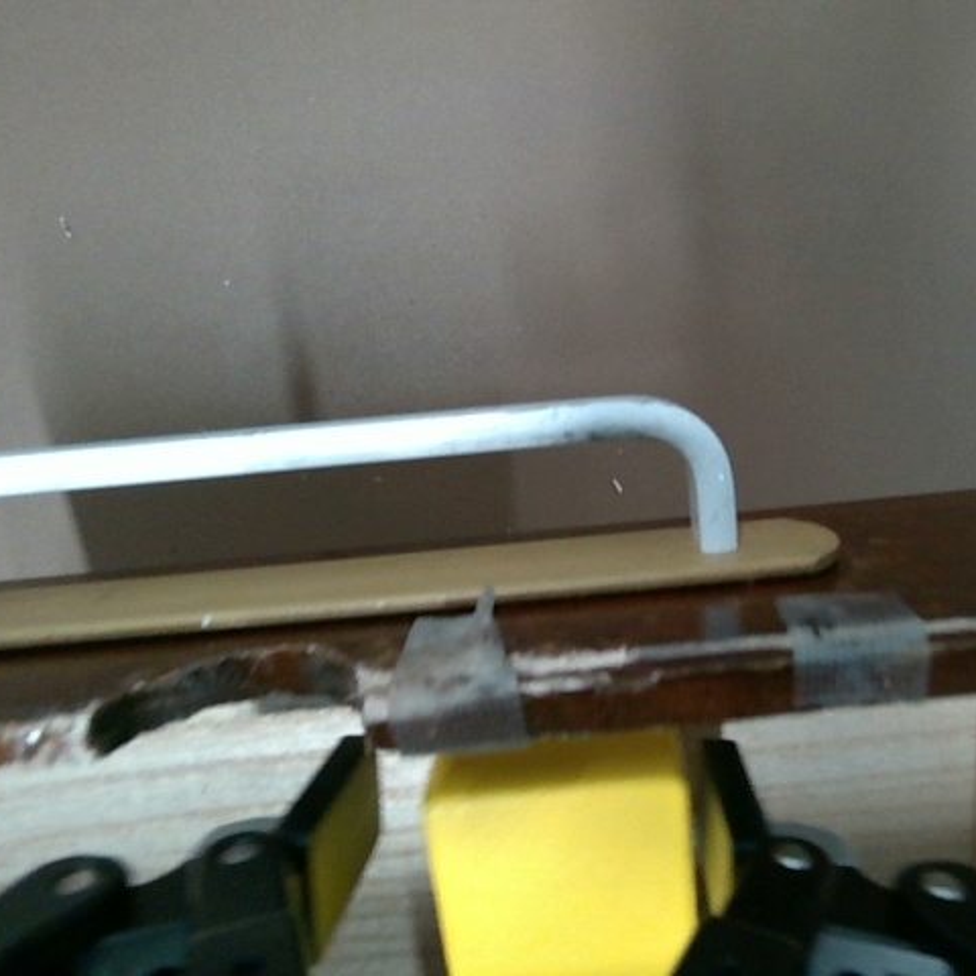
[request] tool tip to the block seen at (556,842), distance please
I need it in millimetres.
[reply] 18 millimetres.
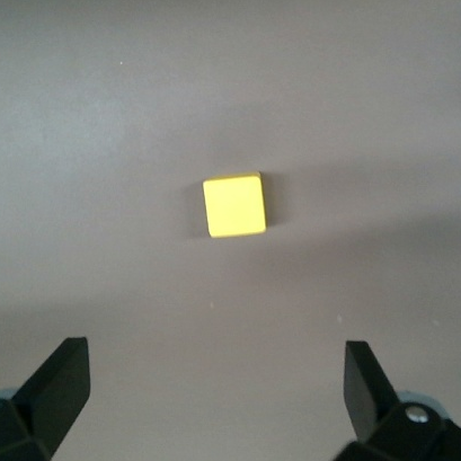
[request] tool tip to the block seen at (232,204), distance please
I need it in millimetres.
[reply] 216 millimetres.
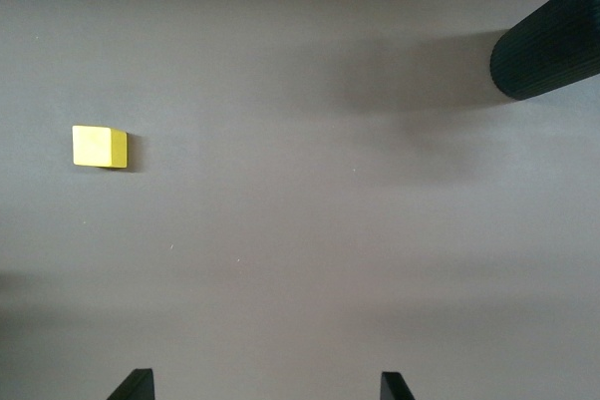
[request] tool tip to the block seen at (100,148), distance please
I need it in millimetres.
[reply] 437 millimetres.
